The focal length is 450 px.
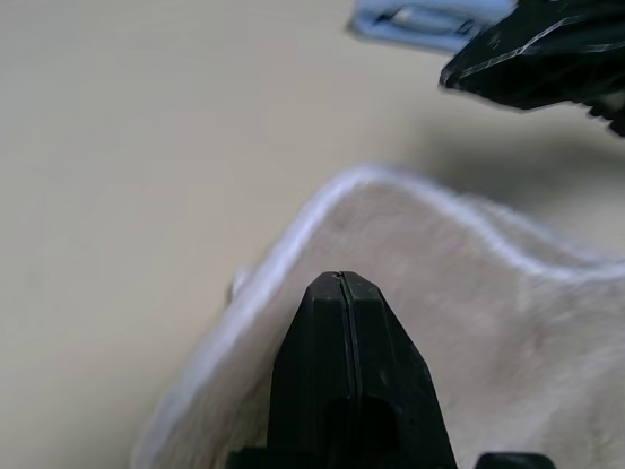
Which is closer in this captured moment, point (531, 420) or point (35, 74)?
point (531, 420)

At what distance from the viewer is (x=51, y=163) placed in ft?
0.895

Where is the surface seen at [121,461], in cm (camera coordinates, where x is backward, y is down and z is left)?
(-16.2, 8.6, 7.2)

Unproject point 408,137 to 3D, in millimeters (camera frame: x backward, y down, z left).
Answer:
(-303, -65, -65)

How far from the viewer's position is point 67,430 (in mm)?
169

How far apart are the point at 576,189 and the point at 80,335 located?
0.287 meters

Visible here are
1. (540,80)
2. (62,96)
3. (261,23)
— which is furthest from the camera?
(261,23)

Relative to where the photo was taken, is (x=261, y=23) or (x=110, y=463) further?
(x=261, y=23)

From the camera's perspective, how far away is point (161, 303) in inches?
8.24

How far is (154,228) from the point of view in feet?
0.787

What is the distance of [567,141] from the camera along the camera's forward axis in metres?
0.307

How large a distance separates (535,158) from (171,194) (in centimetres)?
23.2

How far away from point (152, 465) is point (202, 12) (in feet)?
1.314

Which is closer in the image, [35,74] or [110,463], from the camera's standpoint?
[110,463]

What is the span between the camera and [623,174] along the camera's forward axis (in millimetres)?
286

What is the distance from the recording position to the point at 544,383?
0.179 metres

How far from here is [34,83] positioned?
33.3cm

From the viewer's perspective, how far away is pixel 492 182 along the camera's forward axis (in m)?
0.275

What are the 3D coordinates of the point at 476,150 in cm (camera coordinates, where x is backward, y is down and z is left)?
(-29.6, -5.5, -10.8)

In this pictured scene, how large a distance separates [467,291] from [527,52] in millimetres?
96

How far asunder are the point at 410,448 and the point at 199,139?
261 millimetres

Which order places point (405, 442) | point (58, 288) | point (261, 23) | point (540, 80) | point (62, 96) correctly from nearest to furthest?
1. point (405, 442)
2. point (540, 80)
3. point (58, 288)
4. point (62, 96)
5. point (261, 23)

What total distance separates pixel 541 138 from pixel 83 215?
29.8 centimetres
